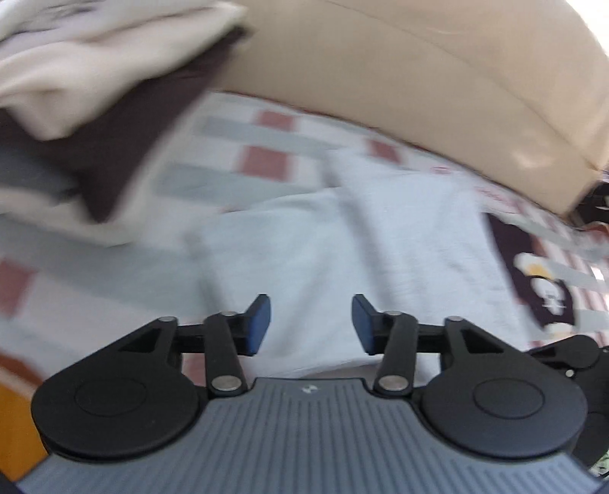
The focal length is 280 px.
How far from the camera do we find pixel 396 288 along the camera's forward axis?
281 mm

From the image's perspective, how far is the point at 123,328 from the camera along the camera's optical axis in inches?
7.10

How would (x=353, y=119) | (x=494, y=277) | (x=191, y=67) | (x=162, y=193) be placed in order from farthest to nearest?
(x=353, y=119) → (x=494, y=277) → (x=162, y=193) → (x=191, y=67)

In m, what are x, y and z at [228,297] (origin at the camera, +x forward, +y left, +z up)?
(0.228, 0.068, -0.043)

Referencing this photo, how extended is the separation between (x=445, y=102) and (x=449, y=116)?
0.035 m

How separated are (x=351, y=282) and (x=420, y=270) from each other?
9.2 centimetres

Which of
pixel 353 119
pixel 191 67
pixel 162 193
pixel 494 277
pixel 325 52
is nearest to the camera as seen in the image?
pixel 191 67

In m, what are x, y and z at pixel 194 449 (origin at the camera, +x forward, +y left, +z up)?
(0.039, 0.021, -0.037)

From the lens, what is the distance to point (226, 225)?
0.891 feet

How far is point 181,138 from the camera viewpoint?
1.005 feet

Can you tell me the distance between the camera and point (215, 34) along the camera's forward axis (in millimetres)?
217

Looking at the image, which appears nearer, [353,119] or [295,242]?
[295,242]

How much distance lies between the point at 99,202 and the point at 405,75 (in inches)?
20.90

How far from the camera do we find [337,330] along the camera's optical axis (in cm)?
23.6

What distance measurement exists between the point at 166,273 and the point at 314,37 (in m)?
0.456

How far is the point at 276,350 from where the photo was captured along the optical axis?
21.1 cm

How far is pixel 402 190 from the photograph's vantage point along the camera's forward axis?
1.319ft

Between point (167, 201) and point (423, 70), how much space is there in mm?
495

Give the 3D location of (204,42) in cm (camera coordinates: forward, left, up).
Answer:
(20.6, 10.2, 19.7)

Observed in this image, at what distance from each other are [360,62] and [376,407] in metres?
0.543

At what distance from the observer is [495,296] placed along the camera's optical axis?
12.41 inches

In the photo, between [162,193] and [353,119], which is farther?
[353,119]

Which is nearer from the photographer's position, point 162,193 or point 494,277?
point 162,193
